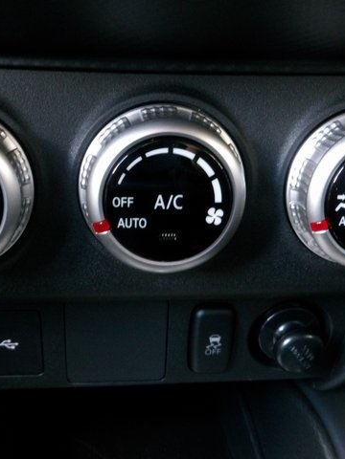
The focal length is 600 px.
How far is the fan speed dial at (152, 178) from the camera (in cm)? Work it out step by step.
Endpoints: (162, 104), (162, 273)
Real size ≈ 5.8 cm
Apparent size = 273 − 104 = 169 px
Distance = focal length × real size / apparent size = 600 × 5.8 / 169 = 20.6 cm
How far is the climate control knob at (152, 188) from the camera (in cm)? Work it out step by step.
Endpoints: (77, 188), (246, 188)
Real size ≈ 5.8 cm
Apparent size = 246 − 77 = 169 px
Distance = focal length × real size / apparent size = 600 × 5.8 / 169 = 20.6 cm
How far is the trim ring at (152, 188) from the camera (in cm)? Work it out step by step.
Endpoints: (77, 188), (246, 188)
Real size ≈ 5.8 cm
Apparent size = 246 − 77 = 169 px
Distance = focal length × real size / apparent size = 600 × 5.8 / 169 = 20.6 cm
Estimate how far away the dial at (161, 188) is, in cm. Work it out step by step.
Endpoints: (161, 103), (161, 273)
Real size ≈ 5.8 cm
Apparent size = 273 − 103 = 170 px
Distance = focal length × real size / apparent size = 600 × 5.8 / 170 = 20.5 cm
